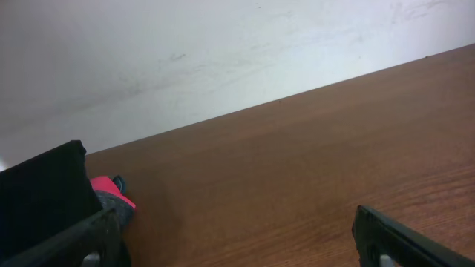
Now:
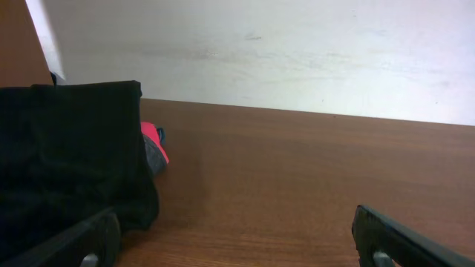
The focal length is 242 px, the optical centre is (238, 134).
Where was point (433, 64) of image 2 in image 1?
[343, 26]
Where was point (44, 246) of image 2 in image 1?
on the gripper
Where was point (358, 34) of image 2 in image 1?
[269, 22]
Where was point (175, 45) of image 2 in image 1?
[105, 90]
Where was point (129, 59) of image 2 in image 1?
[63, 120]
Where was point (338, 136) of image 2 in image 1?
[287, 118]
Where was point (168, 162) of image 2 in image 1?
[134, 207]
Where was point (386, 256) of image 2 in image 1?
on the gripper
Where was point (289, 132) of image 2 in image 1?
[243, 131]
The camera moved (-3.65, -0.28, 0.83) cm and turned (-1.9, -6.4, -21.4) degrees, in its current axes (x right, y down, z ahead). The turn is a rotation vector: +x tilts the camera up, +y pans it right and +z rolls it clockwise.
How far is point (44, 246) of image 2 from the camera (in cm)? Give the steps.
In image 1: it moves with the camera, so can't triangulate
Depth by eye ≈ 6.4 cm
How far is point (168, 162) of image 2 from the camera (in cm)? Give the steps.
In image 1: (134, 207)
Lens distortion: small
Without the rotation = (134, 207) rotated by (1.9, 6.4, 21.4) degrees = (148, 160)
Disparity in x = 148 − 168 = -20 px
Pixels from centre = 148 − 238 = -90 px
Depth = (focal length × move right − pixels from centre × move ahead) ÷ disparity = (242 × (-3.65) − (-90) × 0.83) ÷ (-20) = (-883.3 − (-74.7)) ÷ (-20) = -808.6 ÷ (-20) = 40.4 cm
